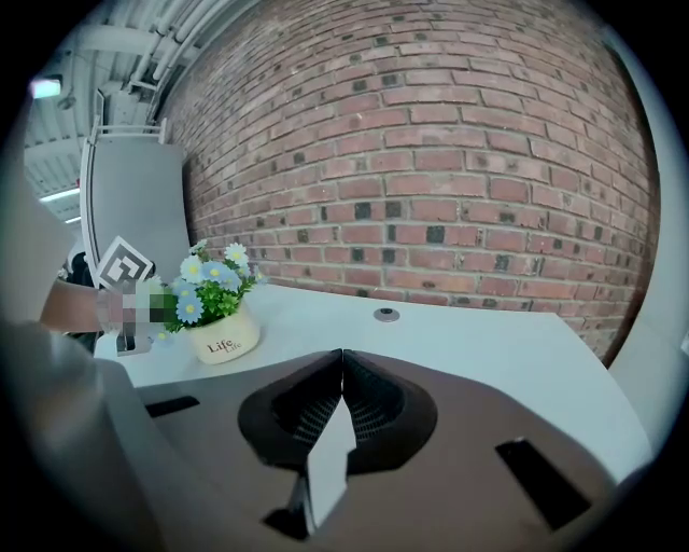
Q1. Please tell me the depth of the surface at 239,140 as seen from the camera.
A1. It's 46.1 cm away.

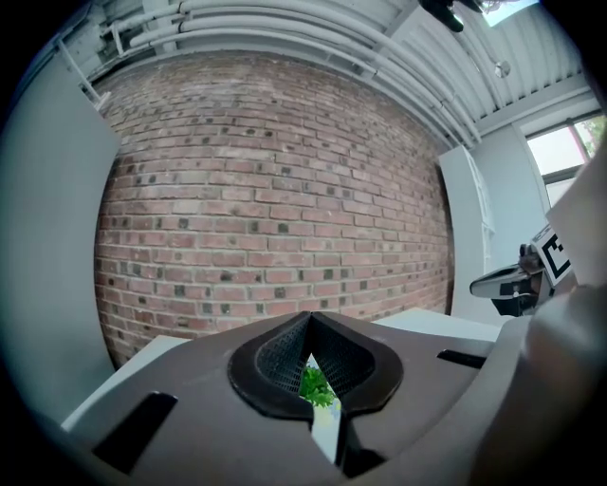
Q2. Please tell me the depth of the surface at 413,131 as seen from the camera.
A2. It's 90.1 cm away.

